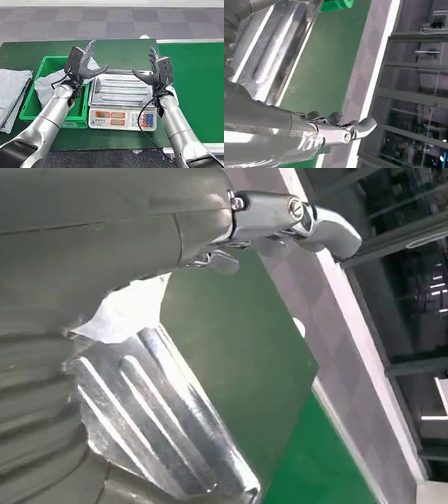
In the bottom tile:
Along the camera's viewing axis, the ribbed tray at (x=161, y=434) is 33 cm out.
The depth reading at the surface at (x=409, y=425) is 239 cm.
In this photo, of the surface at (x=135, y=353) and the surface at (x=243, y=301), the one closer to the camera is the surface at (x=135, y=353).
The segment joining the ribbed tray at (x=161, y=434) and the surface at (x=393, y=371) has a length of 244 cm.
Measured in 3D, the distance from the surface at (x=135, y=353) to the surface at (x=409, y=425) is 273 cm.
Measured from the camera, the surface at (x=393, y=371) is 230 cm away.
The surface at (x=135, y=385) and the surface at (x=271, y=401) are 32 cm apart.
